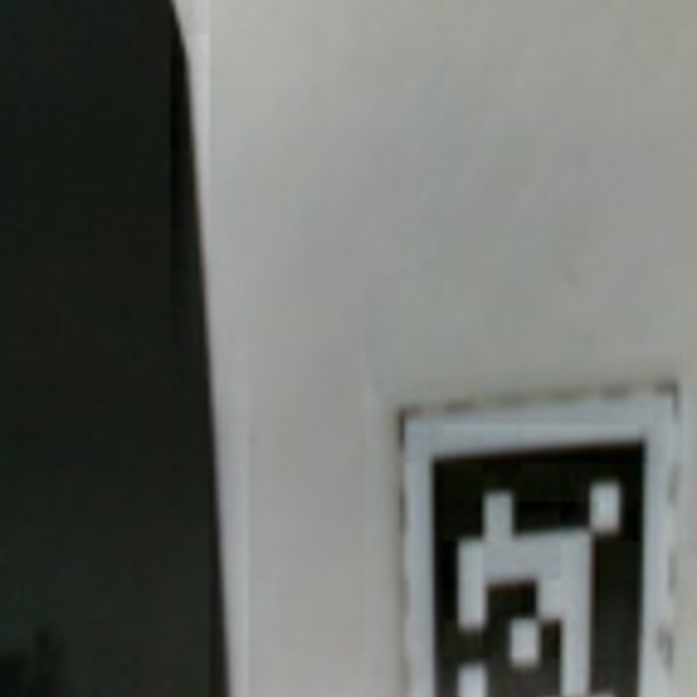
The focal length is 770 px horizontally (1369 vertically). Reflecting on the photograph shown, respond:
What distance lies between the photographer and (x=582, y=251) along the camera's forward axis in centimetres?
6.3

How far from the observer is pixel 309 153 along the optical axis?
0.207ft

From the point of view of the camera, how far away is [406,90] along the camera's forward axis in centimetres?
6.2

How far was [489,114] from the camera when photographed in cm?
6.2

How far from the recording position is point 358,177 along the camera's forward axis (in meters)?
0.063

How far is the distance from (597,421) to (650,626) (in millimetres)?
12

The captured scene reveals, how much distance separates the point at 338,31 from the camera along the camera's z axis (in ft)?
0.201

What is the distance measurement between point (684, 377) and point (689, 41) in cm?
1.6

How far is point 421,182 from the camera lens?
0.063 metres

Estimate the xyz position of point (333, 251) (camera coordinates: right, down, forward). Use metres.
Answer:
(-0.001, -0.005, 0.064)

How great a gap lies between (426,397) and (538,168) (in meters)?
0.015

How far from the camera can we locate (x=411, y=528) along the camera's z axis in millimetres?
68

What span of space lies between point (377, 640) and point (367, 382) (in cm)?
1.4

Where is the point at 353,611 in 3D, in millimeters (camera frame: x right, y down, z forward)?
(0, 13, 70)

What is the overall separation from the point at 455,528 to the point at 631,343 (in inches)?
0.70

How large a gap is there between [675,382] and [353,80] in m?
0.031

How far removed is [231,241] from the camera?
0.065 metres

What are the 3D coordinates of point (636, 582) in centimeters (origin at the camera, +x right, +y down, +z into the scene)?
(2.6, 1.2, 6.8)
